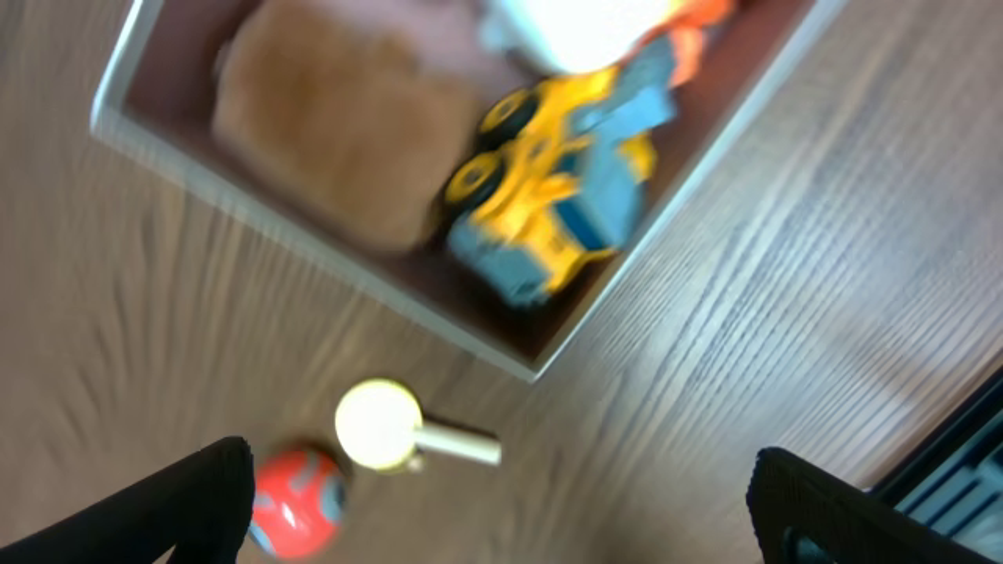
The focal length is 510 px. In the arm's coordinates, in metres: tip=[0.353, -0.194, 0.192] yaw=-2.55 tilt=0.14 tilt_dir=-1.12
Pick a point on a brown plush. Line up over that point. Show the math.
Brown plush: pixel (339, 119)
Where the gripper would land: (497, 273)
Gap right in the image ≈ -0.057 m
Gap up in the image ≈ 0.060 m
Image right, in the arm's axes = (cos(yaw), sin(yaw)) = (cos(-2.55), sin(-2.55)) = (-0.830, -0.558)
Image up, in the arm's axes = (-sin(yaw), cos(yaw)) = (0.558, -0.830)
Move = gap right · image right + gap up · image up = -0.057 · (-0.830, -0.558) + 0.060 · (0.558, -0.830) = (0.081, -0.018) m
Goal = tip + move = (0.353, -0.194) + (0.081, -0.018) = (0.434, -0.212) m
Length of the move = √(0.081² + (-0.018)²) = 0.083 m
Lined up already (within 0.02 m)? 0.083 ≥ 0.02, so no
